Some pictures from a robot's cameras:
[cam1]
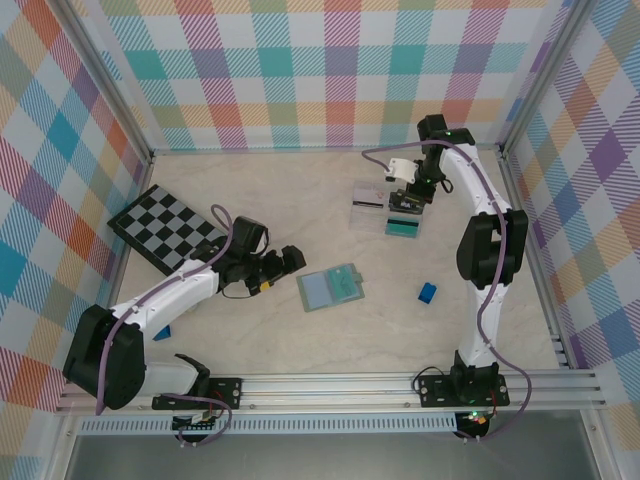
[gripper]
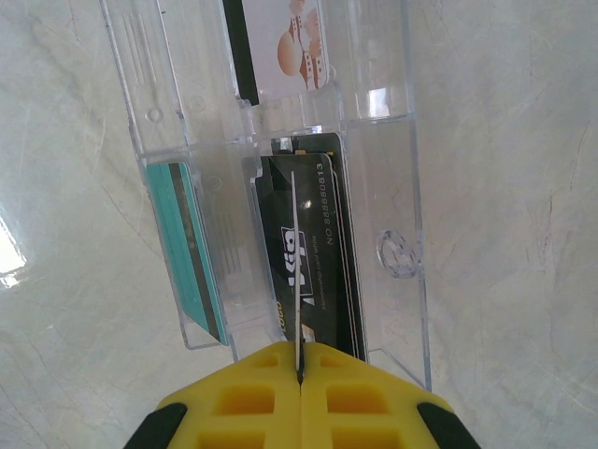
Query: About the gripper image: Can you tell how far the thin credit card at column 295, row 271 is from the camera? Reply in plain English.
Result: About 13.3 cm from the camera.
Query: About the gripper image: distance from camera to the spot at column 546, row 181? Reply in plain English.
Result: Looks like 23.5 cm.
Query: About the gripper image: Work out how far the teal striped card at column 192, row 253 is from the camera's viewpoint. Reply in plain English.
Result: The depth is 16.7 cm.
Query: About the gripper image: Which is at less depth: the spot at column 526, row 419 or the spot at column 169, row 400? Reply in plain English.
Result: The spot at column 169, row 400.
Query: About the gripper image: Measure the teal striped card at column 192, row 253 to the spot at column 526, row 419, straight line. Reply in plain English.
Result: 28.9 cm or so.
